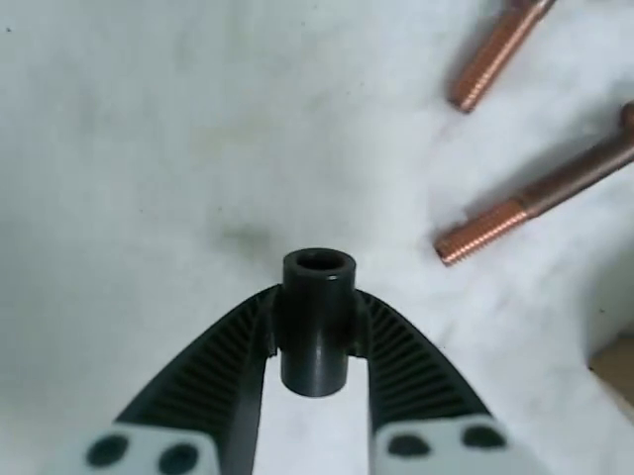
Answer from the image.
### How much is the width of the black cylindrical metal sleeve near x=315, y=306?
2.1cm

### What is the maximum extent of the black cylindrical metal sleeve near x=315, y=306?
It comes to about 4.1cm.

